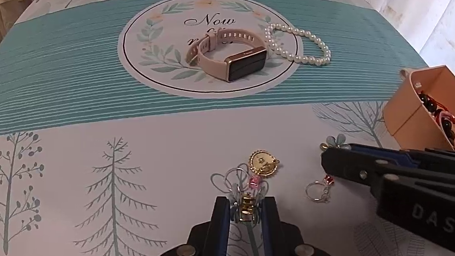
In actual dimensions, is the gold charm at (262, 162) or the pink watch shorter in length?
The gold charm.

In this photo, which way must the gold charm travel vertically to reach the pink watch: up or down?
Up.

